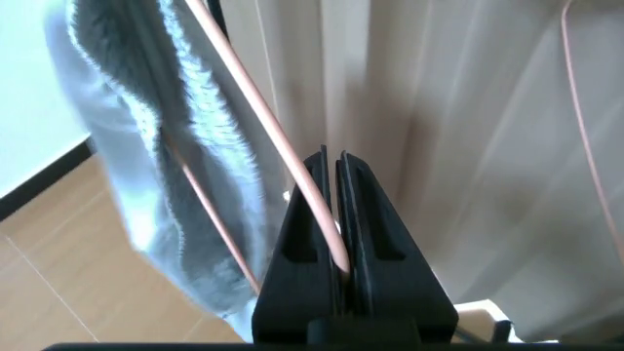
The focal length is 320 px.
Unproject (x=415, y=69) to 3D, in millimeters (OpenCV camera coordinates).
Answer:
(186, -191, 566)

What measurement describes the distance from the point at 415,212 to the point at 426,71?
417mm

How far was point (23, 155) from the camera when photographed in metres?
1.858

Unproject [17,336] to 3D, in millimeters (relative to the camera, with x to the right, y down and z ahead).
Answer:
(-1220, 662, 1326)

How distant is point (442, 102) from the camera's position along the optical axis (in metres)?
0.590

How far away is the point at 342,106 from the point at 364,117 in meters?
0.053

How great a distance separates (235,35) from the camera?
0.734 meters

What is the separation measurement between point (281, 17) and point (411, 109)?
12.74 inches

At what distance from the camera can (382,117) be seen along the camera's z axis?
67.4 cm

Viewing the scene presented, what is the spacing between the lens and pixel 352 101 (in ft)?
2.239

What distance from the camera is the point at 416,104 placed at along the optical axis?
2.027ft

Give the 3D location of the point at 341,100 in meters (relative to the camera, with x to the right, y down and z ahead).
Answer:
(0.067, -0.166, 0.697)

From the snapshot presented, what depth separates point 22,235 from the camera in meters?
1.626

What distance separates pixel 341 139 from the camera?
2.615ft

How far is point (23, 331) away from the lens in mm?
1338
